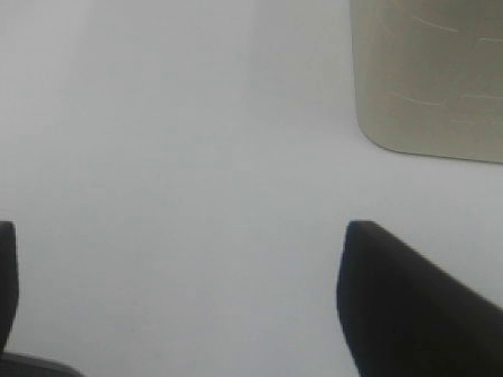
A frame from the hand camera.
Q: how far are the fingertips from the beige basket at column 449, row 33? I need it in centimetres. 27.1
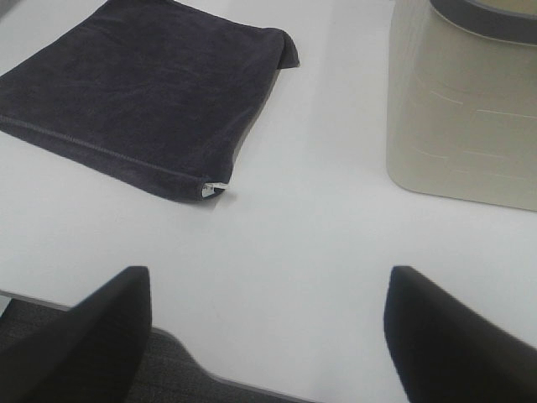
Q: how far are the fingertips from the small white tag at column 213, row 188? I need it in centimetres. 30.9
